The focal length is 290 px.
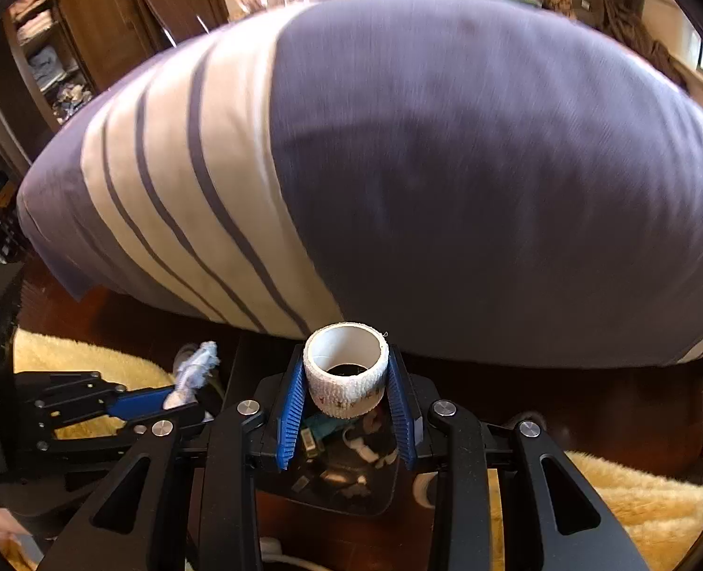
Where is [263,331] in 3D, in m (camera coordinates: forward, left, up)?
(0.292, 0.092, -0.048)

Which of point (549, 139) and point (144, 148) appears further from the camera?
point (144, 148)

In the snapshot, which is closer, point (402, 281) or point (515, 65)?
point (515, 65)

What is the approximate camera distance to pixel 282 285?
0.200 metres

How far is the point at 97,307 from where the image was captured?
669 mm

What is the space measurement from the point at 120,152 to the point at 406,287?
0.211 m

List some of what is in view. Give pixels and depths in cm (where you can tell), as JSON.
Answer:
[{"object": "white bandage roll", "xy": [347, 370]}, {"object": "gauze", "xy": [199, 360], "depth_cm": 16.3}, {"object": "black bin", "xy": [382, 496]}]

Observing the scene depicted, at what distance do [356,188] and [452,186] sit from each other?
0.040 meters

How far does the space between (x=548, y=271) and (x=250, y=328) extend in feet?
0.910

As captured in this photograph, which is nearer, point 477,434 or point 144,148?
point 477,434

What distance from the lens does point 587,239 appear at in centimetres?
10.0

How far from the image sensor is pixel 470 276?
14.4 cm

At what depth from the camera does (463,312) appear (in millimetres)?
177

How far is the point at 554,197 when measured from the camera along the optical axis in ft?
0.305

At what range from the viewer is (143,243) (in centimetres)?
19.4

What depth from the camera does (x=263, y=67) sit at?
9.8 cm

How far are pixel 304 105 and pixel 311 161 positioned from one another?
0.024m

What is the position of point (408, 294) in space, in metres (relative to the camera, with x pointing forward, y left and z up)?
(0.175, -0.035, -0.006)
